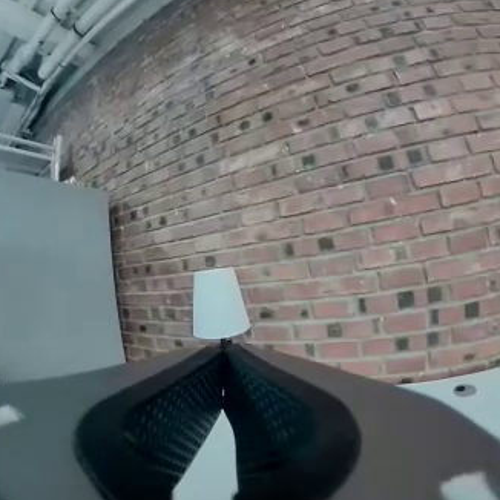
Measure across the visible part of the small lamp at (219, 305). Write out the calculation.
Real size: about 13.1 cm
Edge pixels: (194, 305), (243, 305)
Apparent size = 243 - 194 = 49 px
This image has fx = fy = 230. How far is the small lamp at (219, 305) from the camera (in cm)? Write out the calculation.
Depth = focal length * real size / apparent size = 230 * 13.1 / 49 = 61.5 cm
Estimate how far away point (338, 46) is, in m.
0.562
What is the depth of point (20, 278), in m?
0.571
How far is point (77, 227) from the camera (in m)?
0.782
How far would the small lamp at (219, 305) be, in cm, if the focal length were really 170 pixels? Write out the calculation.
Depth = focal length * real size / apparent size = 170 * 13.1 / 49 = 45.4 cm
